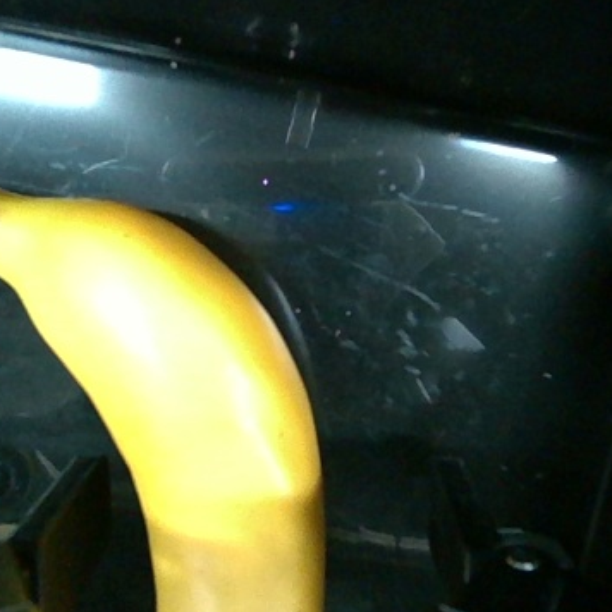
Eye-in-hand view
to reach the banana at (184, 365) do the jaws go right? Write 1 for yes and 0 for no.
0
